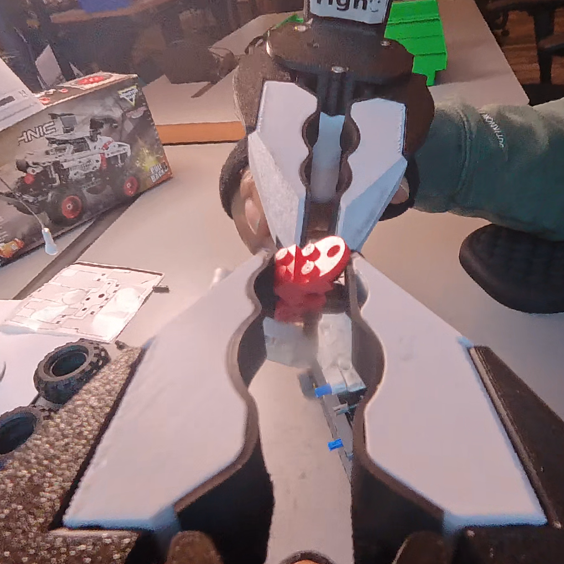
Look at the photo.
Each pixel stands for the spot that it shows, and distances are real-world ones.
distance from point (164, 537) to point (228, 50): 51 inches
point (532, 135) camera depth: 13 inches
measured depth of point (460, 111): 13 inches
point (460, 111) / point (140, 153) distance: 18 inches
